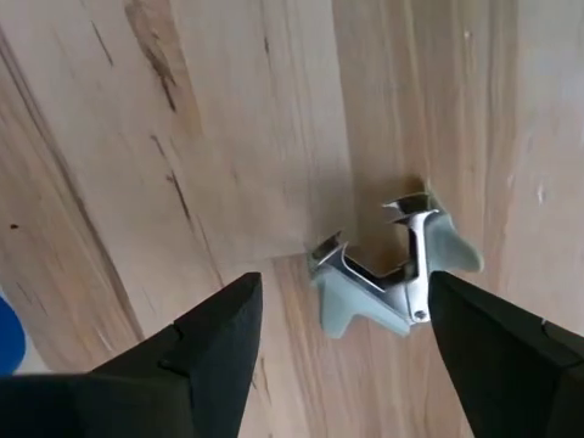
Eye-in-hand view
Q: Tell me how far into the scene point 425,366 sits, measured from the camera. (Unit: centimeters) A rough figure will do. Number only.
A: 16
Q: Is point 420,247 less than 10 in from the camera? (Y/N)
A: Y.
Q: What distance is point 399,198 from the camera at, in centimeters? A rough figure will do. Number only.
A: 13
